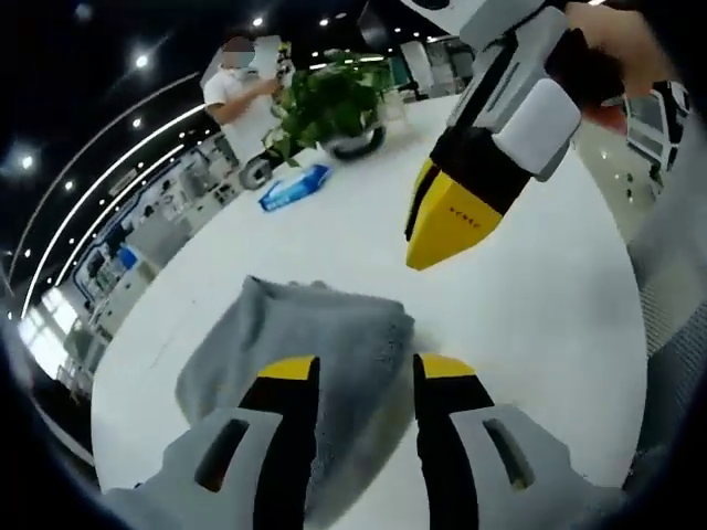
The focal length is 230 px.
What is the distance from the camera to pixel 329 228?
33.8 centimetres

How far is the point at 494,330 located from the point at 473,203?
10.7 cm

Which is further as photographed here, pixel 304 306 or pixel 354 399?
pixel 304 306

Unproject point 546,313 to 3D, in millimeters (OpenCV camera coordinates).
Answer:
(131, 40, 125)

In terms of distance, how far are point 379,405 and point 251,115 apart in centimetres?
145.9

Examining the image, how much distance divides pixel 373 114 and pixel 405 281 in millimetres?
494

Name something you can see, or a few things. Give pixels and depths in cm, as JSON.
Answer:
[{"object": "white table", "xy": [529, 297], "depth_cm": 14.1}, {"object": "potted plant", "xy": [330, 106], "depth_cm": 46.6}, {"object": "blue packet", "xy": [294, 188], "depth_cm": 49.5}, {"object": "grey towel", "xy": [330, 325], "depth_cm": 15.5}, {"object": "person", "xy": [238, 89], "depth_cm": 92.8}]

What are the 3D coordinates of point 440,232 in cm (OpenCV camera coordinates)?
(3.0, -1.0, 8.7)

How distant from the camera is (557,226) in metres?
0.173

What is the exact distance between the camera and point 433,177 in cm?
10.9

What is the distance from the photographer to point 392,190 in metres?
0.356

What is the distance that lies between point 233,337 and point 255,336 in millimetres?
24

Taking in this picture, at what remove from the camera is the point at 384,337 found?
13.7 cm

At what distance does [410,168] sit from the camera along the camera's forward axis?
403mm

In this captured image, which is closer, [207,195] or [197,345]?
[197,345]

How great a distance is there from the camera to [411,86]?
4.910ft

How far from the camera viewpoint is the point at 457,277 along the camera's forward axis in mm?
185

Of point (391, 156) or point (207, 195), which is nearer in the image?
point (391, 156)
